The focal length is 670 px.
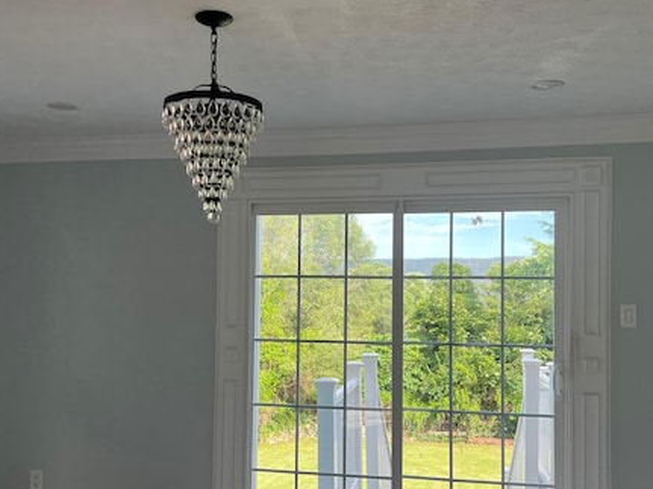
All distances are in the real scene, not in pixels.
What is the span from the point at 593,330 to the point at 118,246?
2.79m

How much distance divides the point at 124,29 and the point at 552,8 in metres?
1.48

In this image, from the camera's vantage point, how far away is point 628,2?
2.23 meters

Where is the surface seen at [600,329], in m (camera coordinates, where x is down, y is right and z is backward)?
(0.46, 1.47, -3.65)

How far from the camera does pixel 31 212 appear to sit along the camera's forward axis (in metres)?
4.24

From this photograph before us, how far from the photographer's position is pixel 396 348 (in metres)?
3.88

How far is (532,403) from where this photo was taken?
3765 mm

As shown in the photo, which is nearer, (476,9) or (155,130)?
(476,9)

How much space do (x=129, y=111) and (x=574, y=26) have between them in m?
2.21

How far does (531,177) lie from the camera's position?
377 cm

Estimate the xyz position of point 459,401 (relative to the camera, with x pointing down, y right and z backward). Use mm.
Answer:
(897, 757, -3815)

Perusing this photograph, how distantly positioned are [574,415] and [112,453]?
2.69 meters

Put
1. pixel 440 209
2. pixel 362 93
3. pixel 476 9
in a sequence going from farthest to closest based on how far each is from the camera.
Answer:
pixel 440 209 > pixel 362 93 > pixel 476 9

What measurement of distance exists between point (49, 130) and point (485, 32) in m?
2.68

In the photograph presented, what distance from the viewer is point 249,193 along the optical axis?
4.03 meters

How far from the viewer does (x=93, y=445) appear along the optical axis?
4.03m

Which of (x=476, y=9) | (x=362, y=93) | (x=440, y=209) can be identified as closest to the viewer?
(x=476, y=9)

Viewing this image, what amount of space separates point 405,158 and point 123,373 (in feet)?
6.96

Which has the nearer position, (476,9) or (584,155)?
(476,9)

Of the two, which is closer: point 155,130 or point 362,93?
point 362,93

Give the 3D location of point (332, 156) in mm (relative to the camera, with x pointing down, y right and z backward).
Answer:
(-511, 34, -3977)

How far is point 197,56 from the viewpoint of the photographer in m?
2.74

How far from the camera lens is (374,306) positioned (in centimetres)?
394
